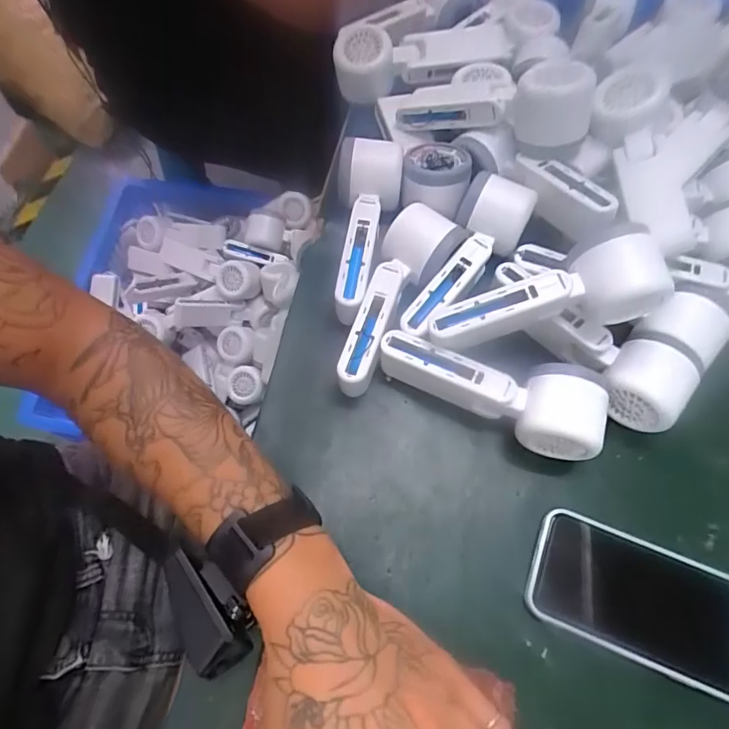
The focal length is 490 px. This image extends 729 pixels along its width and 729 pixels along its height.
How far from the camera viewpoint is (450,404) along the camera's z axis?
37.9 cm

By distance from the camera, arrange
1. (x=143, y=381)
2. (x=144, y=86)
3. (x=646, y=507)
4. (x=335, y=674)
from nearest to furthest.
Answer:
(x=335, y=674), (x=143, y=381), (x=646, y=507), (x=144, y=86)

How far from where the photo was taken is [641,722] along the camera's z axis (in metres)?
0.30

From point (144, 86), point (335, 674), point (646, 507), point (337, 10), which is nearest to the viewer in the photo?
point (335, 674)

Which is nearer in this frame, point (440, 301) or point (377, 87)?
point (440, 301)

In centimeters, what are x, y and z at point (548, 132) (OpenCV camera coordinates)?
(14.9, -18.7, 39.5)

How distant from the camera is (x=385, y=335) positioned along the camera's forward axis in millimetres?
362

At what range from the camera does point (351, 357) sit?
1.177 ft

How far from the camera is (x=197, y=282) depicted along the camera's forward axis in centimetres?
74.0

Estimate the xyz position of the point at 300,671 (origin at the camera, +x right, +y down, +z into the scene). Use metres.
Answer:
(-0.031, 0.148, 0.236)

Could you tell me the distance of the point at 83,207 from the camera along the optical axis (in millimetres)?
1309

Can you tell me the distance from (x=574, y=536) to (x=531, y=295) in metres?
0.17

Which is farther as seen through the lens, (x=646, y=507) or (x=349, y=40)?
(x=349, y=40)

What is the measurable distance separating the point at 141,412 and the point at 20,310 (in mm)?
90

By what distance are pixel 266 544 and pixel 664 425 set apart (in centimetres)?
28.2

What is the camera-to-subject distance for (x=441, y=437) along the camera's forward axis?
0.37m

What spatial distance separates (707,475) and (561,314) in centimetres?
16.2

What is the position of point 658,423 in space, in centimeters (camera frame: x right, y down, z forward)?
(20.9, 4.2, 34.7)

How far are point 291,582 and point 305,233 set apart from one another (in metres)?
0.57

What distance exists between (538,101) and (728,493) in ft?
1.08

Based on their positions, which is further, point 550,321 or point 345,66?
point 345,66

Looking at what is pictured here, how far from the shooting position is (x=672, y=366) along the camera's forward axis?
13.51 inches

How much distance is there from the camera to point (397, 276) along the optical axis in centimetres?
38.0
